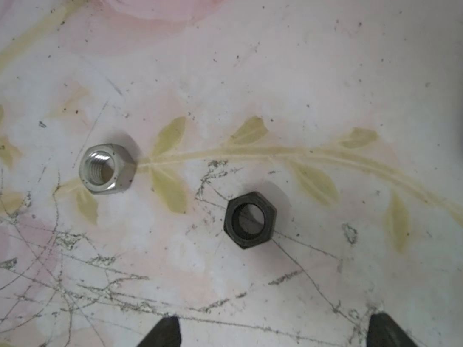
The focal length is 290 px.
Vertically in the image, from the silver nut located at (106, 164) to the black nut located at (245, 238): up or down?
Down.
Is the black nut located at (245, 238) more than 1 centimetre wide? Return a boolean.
True
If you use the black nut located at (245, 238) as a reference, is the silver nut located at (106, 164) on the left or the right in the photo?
Left.
